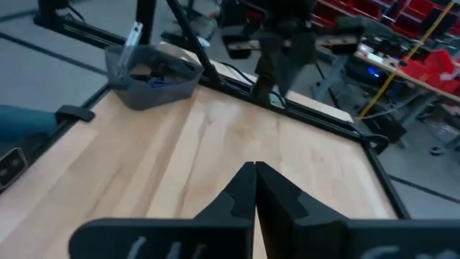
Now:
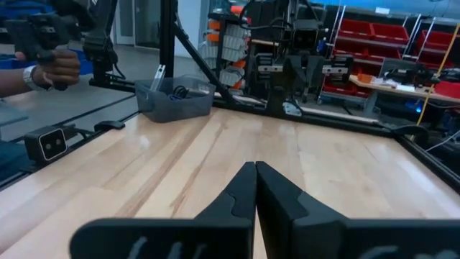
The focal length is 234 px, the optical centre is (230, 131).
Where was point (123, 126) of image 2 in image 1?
[93, 116]
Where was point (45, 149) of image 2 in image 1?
[1, 176]
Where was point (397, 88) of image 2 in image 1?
[368, 56]
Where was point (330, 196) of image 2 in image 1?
hidden
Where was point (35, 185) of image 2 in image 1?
out of view
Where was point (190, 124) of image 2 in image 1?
[172, 113]
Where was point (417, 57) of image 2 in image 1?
[394, 21]
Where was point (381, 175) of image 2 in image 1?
[345, 195]
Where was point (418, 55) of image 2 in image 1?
[396, 18]
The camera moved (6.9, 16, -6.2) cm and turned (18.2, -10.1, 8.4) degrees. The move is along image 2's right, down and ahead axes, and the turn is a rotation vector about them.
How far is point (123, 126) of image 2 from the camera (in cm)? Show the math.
Match in image 1: (93, 116)
Lens distortion: small
With the camera's turn undone = (93, 116) rotated by (-18.2, 10.1, -8.4) degrees = (144, 207)
Parallax in y = 207 − 126 = 81 px
Pixels from centre = 207 − 131 = 76 px
Depth = (focal length × move down − pixels from centre × move ahead) ÷ parallax = (234 × 16 − 76 × (-6.2)) ÷ 81 = (3744 − (-471.2)) ÷ 81 = 4215.2 ÷ 81 = 52.0 cm
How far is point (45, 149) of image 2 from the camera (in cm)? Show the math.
Match in image 1: (1, 176)
Lens distortion: small
With the camera's turn undone = (1, 176) rotated by (-18.2, 10.1, -8.4) degrees = (61, 279)
Parallax in y = 279 − 149 = 130 px
Pixels from centre = 279 − 131 = 148 px
Depth = (focal length × move down − pixels from centre × move ahead) ÷ parallax = (234 × 16 − 148 × (-6.2)) ÷ 130 = (3744 − (-917.6)) ÷ 130 = 4661.6 ÷ 130 = 35.9 cm
